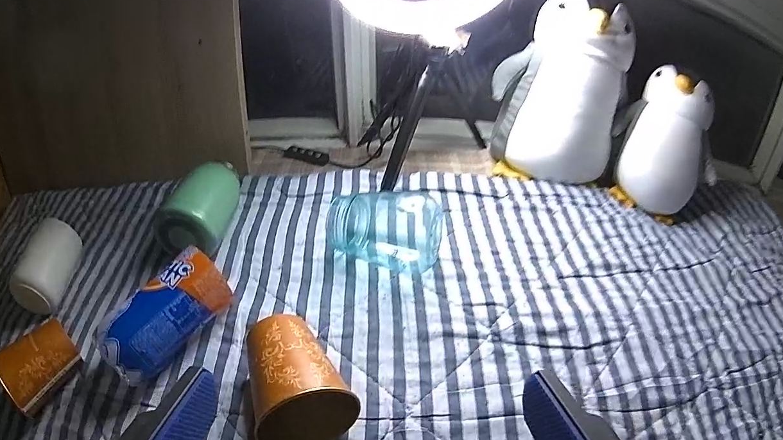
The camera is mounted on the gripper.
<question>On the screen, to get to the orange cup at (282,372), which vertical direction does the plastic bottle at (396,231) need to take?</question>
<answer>Down.</answer>
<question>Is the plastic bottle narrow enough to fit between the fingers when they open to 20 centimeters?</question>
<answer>Yes.</answer>
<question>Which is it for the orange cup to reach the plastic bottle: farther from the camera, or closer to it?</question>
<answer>Farther.</answer>
